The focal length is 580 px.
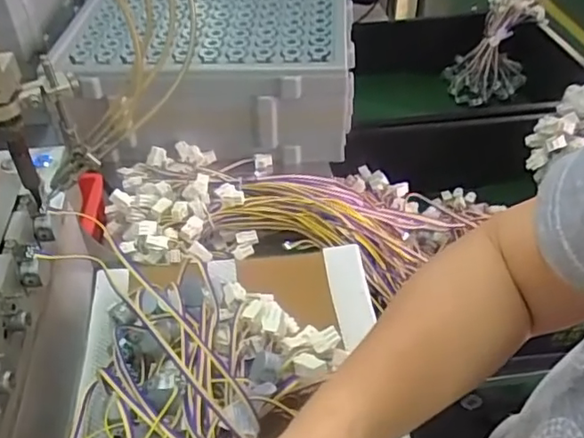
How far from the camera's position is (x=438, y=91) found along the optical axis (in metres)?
1.51

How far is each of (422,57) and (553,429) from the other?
1331mm

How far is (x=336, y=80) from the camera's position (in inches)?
29.16

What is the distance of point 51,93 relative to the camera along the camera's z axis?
349 mm

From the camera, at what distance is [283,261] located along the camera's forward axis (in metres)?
0.59

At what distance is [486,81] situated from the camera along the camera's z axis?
1.48m

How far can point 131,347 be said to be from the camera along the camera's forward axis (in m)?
0.48

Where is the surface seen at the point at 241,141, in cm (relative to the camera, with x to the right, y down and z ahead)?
(-7.2, -10.8, 81.4)

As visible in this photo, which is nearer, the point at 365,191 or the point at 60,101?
the point at 60,101

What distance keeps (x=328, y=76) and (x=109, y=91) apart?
279 mm

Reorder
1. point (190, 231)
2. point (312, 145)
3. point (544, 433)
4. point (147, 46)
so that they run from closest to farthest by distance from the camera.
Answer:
point (544, 433) → point (190, 231) → point (147, 46) → point (312, 145)

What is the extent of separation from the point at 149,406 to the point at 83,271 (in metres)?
0.23

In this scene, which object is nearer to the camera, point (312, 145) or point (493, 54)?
point (312, 145)

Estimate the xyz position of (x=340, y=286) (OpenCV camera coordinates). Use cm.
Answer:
(4.4, 6.3, 53.9)

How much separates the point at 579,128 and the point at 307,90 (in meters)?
0.54

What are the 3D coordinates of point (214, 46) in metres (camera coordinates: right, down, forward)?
(-0.109, -0.237, 0.801)

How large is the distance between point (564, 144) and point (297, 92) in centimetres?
51.0

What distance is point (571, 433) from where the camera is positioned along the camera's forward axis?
9.17 inches

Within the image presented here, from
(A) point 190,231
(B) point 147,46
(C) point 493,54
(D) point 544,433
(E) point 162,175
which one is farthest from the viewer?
(C) point 493,54

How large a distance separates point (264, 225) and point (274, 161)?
164 millimetres

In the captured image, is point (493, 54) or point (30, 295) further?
point (493, 54)

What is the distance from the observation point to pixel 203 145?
2.646 ft

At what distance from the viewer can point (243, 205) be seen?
64.9cm
